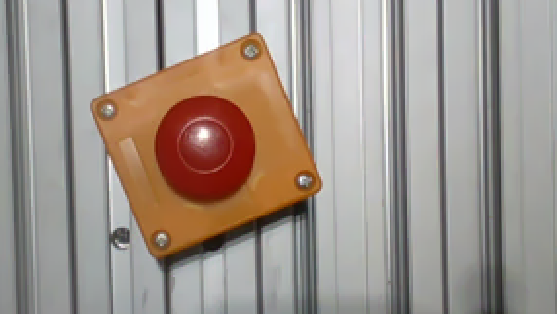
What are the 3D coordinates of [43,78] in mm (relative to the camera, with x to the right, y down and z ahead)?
(-113, -38, 419)

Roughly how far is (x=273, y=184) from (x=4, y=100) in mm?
145

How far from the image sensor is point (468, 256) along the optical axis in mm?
434

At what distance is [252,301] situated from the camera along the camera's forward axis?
0.425 metres

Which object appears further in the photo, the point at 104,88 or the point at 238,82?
the point at 104,88

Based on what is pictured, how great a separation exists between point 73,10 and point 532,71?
223 mm

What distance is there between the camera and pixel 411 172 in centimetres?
43.3

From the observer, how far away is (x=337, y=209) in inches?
16.92

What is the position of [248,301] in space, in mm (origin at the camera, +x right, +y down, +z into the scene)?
(-14, 70, 425)

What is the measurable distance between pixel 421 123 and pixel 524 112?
0.162 feet

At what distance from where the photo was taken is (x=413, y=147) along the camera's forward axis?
17.08 inches

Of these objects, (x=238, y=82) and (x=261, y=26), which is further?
(x=261, y=26)

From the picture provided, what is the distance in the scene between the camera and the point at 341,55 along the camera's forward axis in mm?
432

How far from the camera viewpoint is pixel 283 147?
366 millimetres

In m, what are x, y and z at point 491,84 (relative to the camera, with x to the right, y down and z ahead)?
(0.102, -0.034, 0.438)

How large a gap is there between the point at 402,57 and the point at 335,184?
0.069 meters

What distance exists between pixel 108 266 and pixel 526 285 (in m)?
0.202

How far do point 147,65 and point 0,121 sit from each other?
0.076 meters

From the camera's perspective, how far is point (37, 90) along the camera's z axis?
419 millimetres

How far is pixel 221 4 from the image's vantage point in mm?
428

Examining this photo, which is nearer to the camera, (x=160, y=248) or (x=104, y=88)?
(x=160, y=248)
